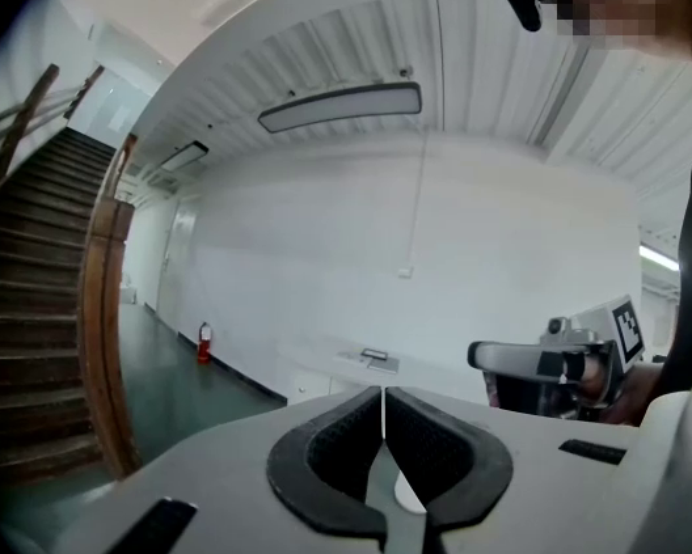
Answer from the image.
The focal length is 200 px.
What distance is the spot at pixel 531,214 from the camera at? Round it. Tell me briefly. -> 1.0 metres or so.
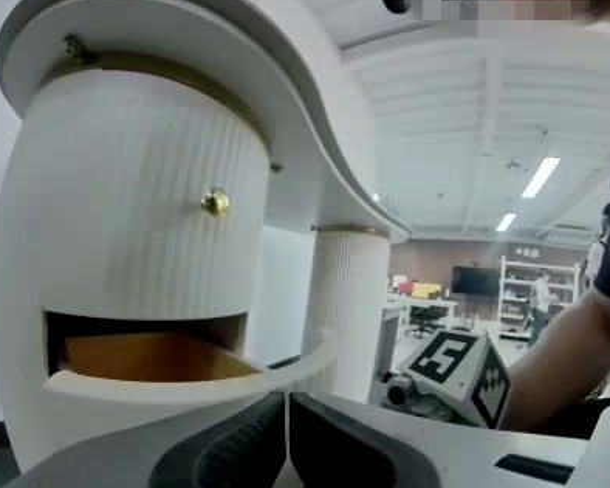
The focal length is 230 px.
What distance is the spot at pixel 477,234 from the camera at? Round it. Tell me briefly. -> 5.7 metres or so.
